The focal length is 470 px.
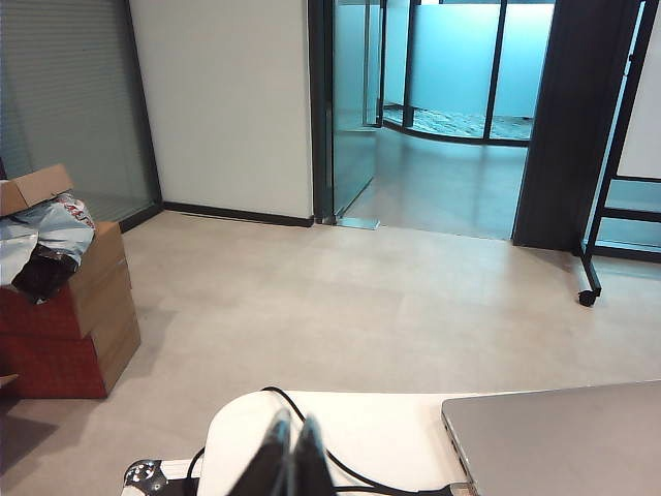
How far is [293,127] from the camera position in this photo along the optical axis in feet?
7.922

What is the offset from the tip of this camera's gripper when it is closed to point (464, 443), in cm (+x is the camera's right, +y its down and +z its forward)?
(10.8, 11.7, 28.0)

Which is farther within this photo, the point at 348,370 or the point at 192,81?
the point at 192,81

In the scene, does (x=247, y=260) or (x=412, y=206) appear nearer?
(x=247, y=260)

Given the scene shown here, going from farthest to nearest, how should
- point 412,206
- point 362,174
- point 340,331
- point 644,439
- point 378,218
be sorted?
point 362,174 > point 412,206 > point 378,218 > point 340,331 > point 644,439

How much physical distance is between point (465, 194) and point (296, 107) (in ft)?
4.403

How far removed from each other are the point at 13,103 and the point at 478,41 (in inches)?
111.04

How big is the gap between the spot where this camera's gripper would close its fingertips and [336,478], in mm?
303

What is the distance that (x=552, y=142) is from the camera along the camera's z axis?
2140mm

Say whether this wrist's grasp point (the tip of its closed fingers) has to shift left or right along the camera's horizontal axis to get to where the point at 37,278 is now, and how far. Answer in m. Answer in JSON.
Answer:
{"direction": "left", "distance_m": 0.715}

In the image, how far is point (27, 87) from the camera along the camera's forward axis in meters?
1.937

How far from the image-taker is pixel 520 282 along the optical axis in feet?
6.707

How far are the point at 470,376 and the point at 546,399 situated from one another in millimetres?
1126

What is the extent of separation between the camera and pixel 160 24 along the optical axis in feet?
7.829

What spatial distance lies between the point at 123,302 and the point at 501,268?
1.586 metres

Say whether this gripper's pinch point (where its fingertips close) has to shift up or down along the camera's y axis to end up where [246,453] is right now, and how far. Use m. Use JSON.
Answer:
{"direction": "down", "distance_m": 0.130}

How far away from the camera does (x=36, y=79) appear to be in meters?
1.974

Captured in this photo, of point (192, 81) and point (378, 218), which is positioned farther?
point (378, 218)

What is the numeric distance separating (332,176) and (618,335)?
4.945ft

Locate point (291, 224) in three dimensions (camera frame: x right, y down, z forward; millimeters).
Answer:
(-269, -140, 2646)

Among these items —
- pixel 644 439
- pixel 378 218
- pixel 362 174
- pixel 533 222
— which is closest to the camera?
pixel 644 439

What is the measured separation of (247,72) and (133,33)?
2.209 feet

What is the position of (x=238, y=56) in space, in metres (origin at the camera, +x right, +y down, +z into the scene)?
(-0.502, -0.958, 2.335)

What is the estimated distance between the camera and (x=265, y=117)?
2.432 m

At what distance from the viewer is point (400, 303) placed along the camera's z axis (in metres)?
1.890

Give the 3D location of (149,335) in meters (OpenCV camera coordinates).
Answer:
(-0.686, 0.310, 1.698)

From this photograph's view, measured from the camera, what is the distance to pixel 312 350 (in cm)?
160.6
